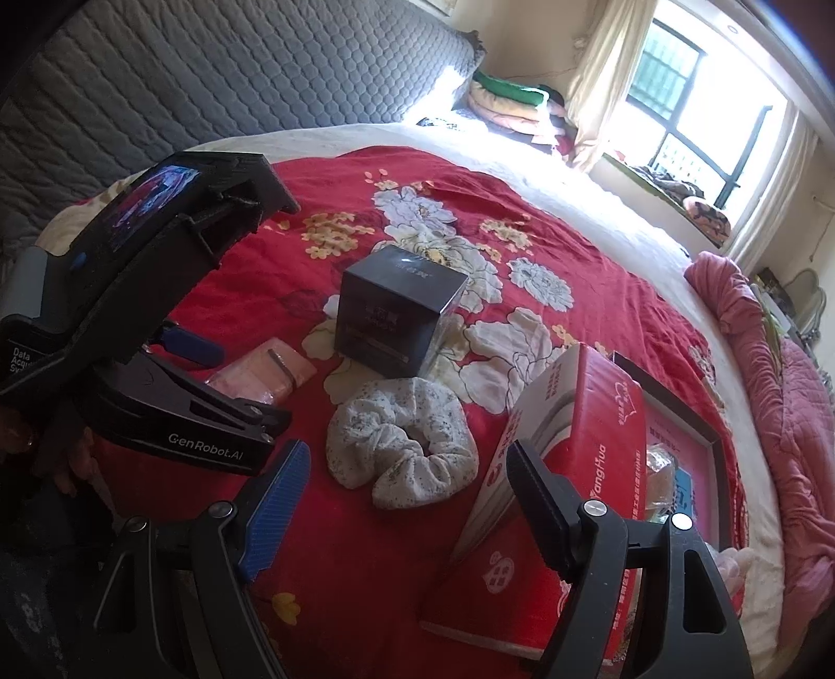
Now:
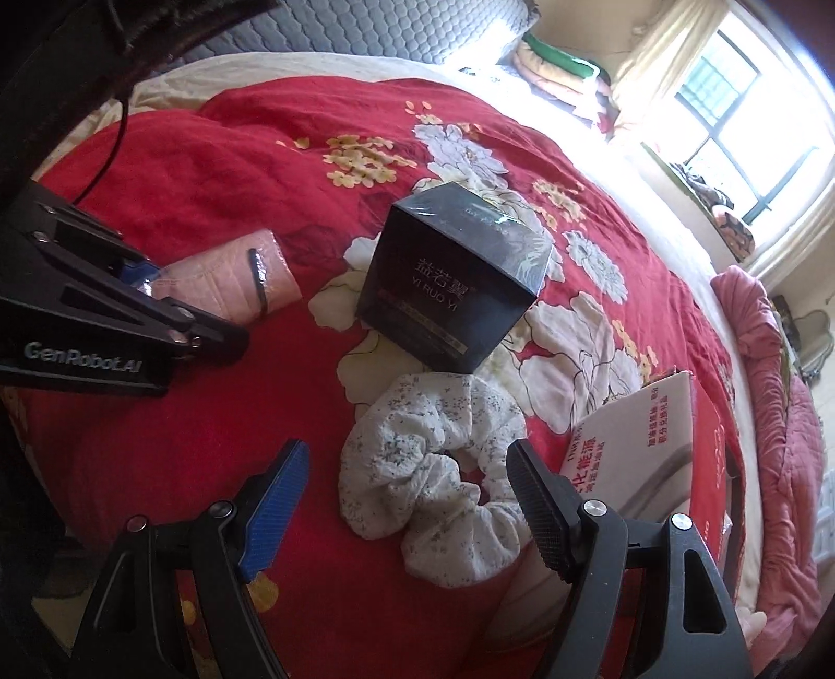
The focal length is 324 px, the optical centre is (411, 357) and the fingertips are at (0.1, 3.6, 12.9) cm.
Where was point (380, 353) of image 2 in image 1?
[352, 372]
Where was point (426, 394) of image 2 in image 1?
[381, 390]
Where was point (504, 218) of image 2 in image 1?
[427, 265]
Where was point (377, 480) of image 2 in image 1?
[348, 440]
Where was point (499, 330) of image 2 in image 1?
[426, 344]
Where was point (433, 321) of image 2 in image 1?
[386, 344]
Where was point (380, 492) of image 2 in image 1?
[353, 451]
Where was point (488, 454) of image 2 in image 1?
[429, 426]
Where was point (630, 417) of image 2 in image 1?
[538, 387]
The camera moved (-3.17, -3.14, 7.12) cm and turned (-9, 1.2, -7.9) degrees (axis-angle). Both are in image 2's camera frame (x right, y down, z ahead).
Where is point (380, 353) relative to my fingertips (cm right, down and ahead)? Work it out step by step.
Match in image 1: (352, 372)
Lens distortion: small
Without the rotation = (352, 372) rotated by (9, -1.2, 7.9) degrees = (347, 312)
Disparity in y = 312 - 353 = -41 px
Pixels from centre = 312 - 357 = -45 px
Depth = (focal length × move down - pixels from centre × move ahead) / disparity = (324 × (-3.14) - (-45) × 7.12) / (-41) = (-1017.36 - (-320.4)) / (-41) = -696.96 / (-41) = 17.0 cm
Right of the camera = (x - centre x) × depth / focal length = (380 - 411) × 17.0 / 324 = -1.6 cm
Down from the camera = (y - centre y) × depth / focal length = (353 - 357) × 17.0 / 324 = -0.2 cm
From the fingertips = (right, down, depth) - fingertips = (-1.6, -0.2, 17.0) - (0.1, 3.6, 12.9) = (-1.7, -3.8, 4.1) cm
Between the fingers? no
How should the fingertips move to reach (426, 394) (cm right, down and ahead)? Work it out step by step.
Match in image 1: (381, 390)
Lens distortion: small
Without the rotation = (381, 390) rotated by (9, -1.2, 7.9) degrees = (373, 334)
Disparity in y = 334 - 394 = -60 px
Pixels from centre = 334 - 357 = -23 px
Depth = (focal length × move down - pixels from centre × move ahead) / disparity = (324 × (-3.14) - (-23) × 7.12) / (-60) = (-1017.36 - (-163.76)) / (-60) = -853.6 / (-60) = 14.2 cm
Right of the camera = (x - centre x) × depth / focal length = (426 - 411) × 14.2 / 324 = 0.7 cm
Down from the camera = (y - centre y) × depth / focal length = (394 - 357) × 14.2 / 324 = 1.6 cm
From the fingertips = (right, down, depth) - fingertips = (0.7, 1.6, 14.2) - (0.1, 3.6, 12.9) = (0.6, -2.0, 1.3) cm
Between the fingers? no
